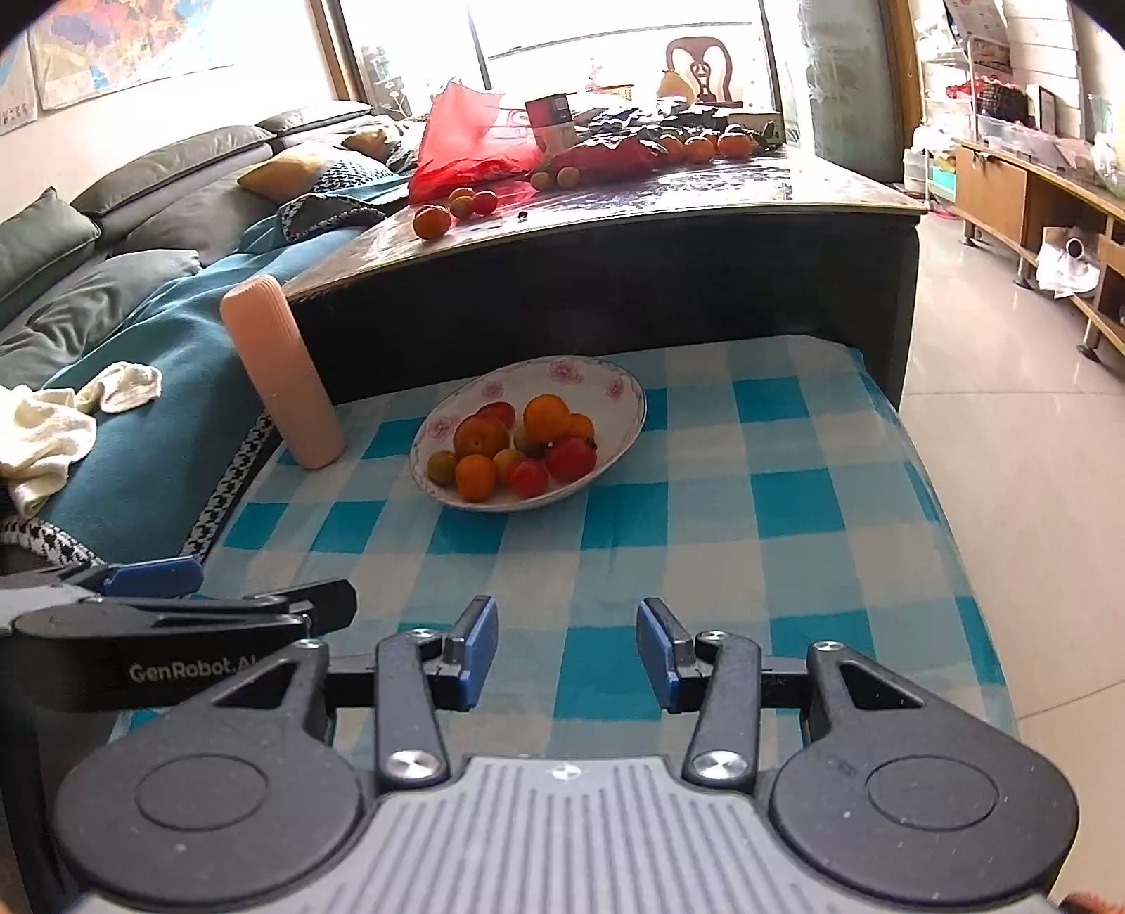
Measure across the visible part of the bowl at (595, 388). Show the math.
True size: about 18.2 cm
Opposite edges: (411, 474), (644, 396)
Size in pixels = sqrt((644 - 411)^2 + (474 - 396)^2) = 246 px
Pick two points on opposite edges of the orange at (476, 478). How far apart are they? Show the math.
True size: about 3.3 cm
Opposite edges: (476, 454), (476, 501)
Size in pixels = 501 - 454 = 47 px
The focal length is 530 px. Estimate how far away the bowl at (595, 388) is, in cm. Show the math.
Distance = focal length * true size / size in pixels = 530 * 18.2 / 246 = 39.2 cm
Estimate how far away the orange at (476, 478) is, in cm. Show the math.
Distance = focal length * true size / size in pixels = 530 * 3.3 / 47 = 37.2 cm
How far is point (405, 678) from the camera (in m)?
0.079
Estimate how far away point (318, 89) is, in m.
1.839
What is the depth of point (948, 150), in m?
1.250
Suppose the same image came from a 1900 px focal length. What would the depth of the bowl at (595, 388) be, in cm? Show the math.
Distance = focal length * true size / size in pixels = 1900 * 18.2 / 246 = 140.6 cm
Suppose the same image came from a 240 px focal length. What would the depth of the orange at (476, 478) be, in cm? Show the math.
Distance = focal length * true size / size in pixels = 240 * 3.3 / 47 = 16.9 cm
